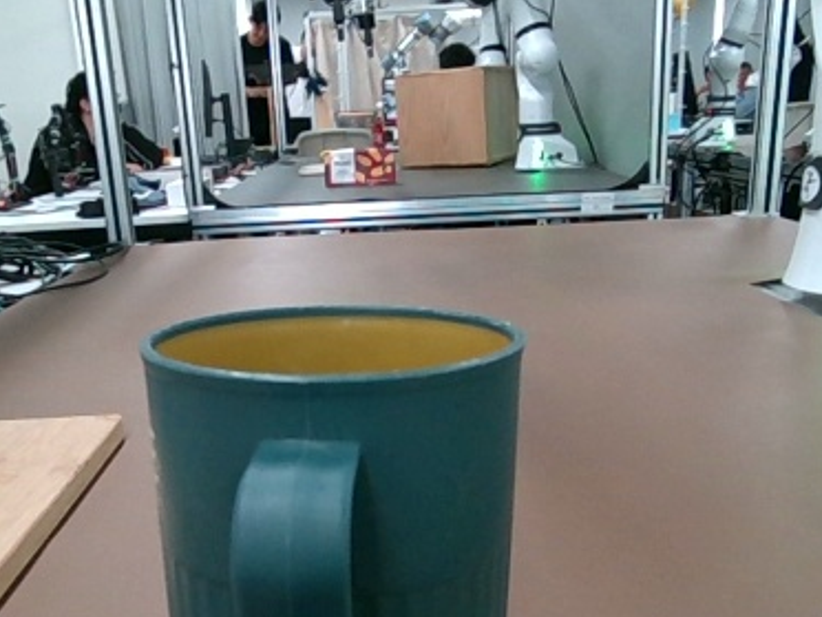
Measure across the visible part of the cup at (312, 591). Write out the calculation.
Actual size ≈ 6.3 cm
Endpoints: (169, 591), (504, 591)
Size in the image = 504 − 169 = 335 px
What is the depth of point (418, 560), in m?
0.144
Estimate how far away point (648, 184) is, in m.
2.122
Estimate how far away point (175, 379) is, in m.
0.147
